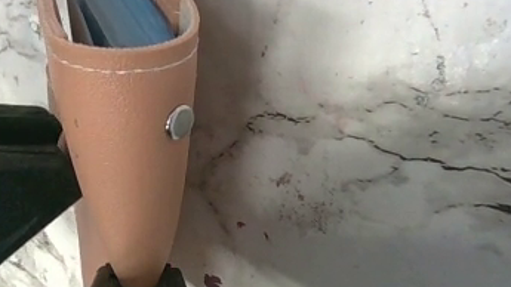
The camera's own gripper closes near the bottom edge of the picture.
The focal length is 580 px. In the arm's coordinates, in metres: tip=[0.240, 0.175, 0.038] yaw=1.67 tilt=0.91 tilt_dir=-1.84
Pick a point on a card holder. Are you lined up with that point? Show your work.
Card holder: at (116, 96)
Where the gripper would land if lowered straight down: (223, 239)
Gap right in the picture: about 0.015 m (measured in the arm's xy plane; from this camera angle, the point appears left of the landing spot)
Gap up in the picture: about 0.059 m
Picture right, in the arm's axes = (cos(yaw), sin(yaw)) = (cos(1.67), sin(1.67)) = (-0.099, 0.995)
Picture up, in the arm's axes = (-sin(yaw), cos(yaw)) = (-0.995, -0.099)
Move = gap right * picture right + gap up * picture up = 0.015 * (-0.099, 0.995) + 0.059 * (-0.995, -0.099) = (-0.060, 0.009) m
Goal = tip + move = (0.240, 0.175) + (-0.060, 0.009) = (0.180, 0.184) m
Distance to move = sqrt((-0.060)^2 + 0.009^2) = 0.061 m
Lined up (within 0.02 m)? 0.061 >= 0.02, so no
